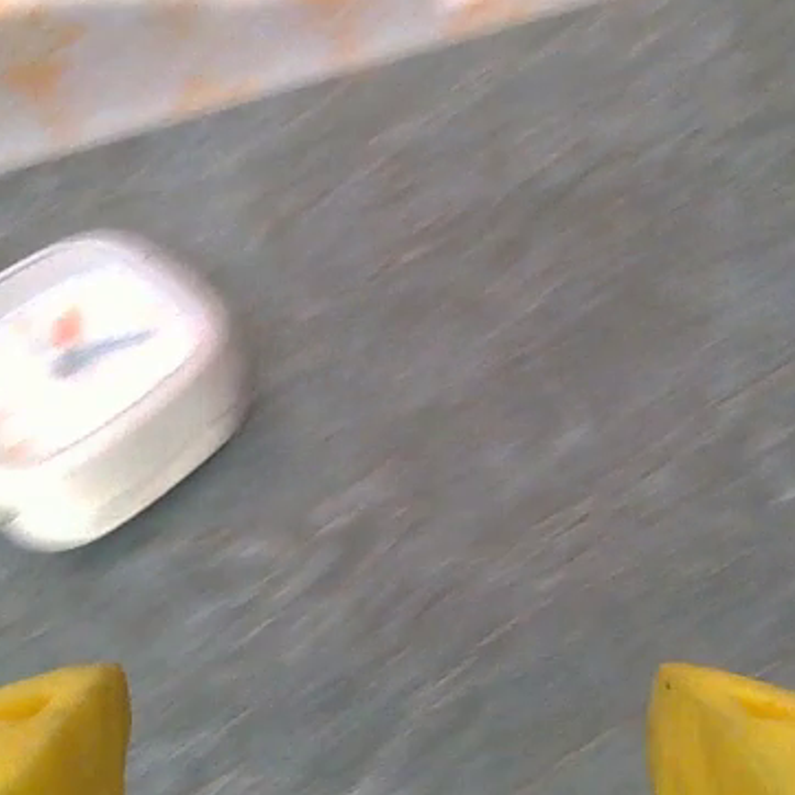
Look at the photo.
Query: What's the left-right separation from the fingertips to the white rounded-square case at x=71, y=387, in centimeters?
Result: My estimate is 9.5 cm left.
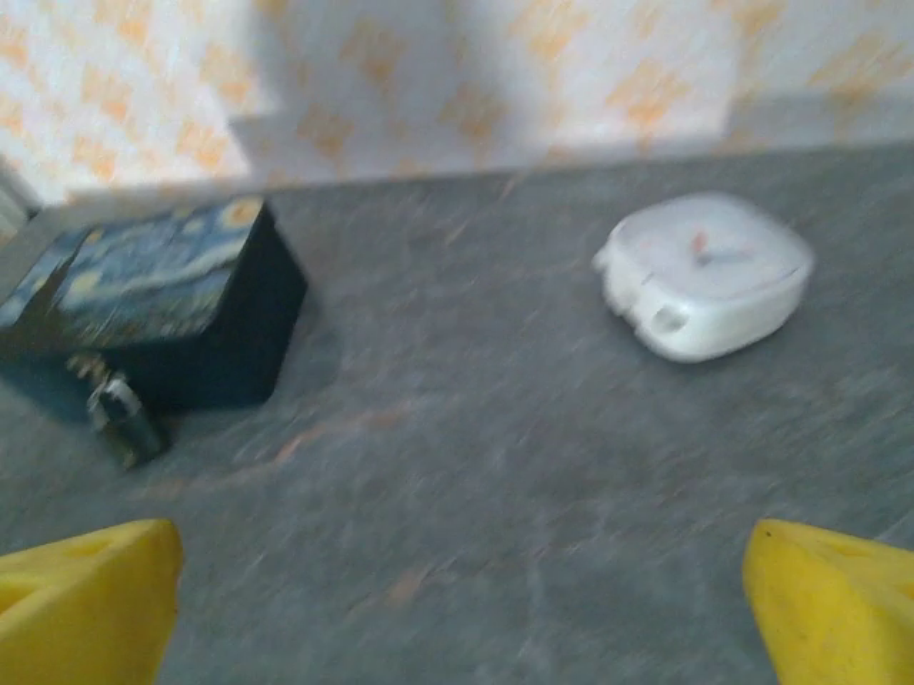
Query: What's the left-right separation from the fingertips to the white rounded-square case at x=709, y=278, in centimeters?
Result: My estimate is 12.7 cm right.
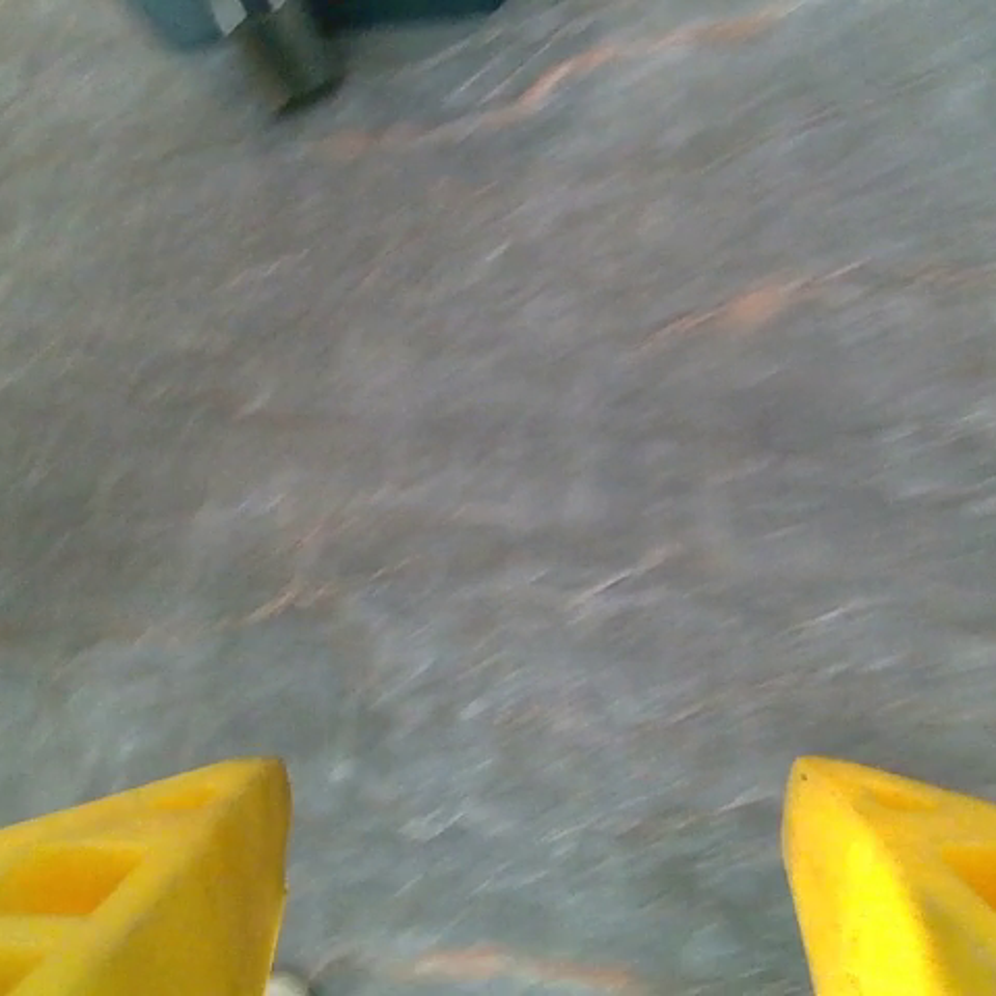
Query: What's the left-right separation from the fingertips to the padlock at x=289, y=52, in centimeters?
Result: My estimate is 8.8 cm left.
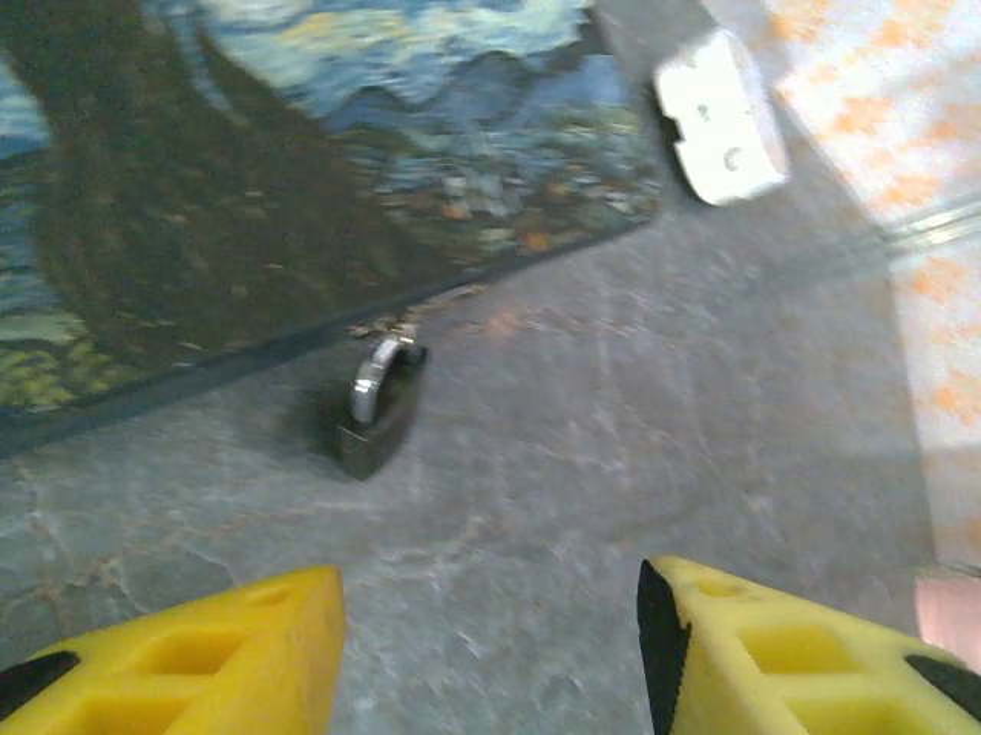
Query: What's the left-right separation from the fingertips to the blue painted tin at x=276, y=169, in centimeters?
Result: My estimate is 3.2 cm left.
